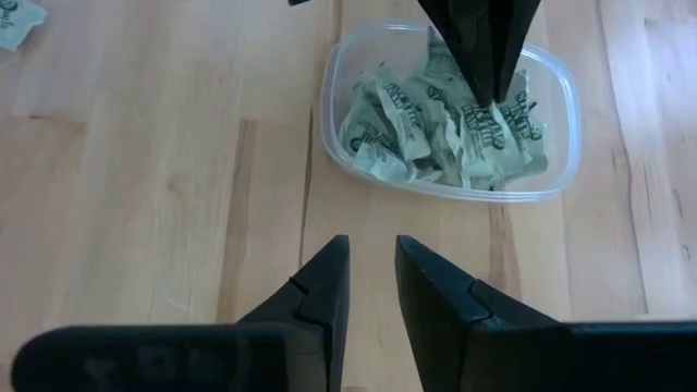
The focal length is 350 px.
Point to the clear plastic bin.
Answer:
[550,142]

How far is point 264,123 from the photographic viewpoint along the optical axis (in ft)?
0.739

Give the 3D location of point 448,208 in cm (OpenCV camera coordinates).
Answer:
(6.6, 0.9, 23.0)

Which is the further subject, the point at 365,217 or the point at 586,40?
the point at 586,40

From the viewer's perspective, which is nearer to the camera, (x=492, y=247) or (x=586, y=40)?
(x=492, y=247)

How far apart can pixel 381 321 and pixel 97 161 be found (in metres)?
0.192

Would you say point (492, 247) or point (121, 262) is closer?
point (121, 262)

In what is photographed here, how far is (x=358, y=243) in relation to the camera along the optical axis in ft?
0.714

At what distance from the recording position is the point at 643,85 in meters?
0.273

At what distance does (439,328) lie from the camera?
7.5 centimetres

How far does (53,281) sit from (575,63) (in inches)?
14.66

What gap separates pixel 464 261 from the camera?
224 millimetres

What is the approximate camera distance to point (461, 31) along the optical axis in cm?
16.5

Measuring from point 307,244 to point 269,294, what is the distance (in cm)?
3.6

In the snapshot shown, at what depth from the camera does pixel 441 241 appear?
22.5 centimetres

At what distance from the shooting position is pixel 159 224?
204mm

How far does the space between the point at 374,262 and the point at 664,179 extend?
226mm

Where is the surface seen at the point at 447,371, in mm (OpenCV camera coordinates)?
(20, 36, 72)
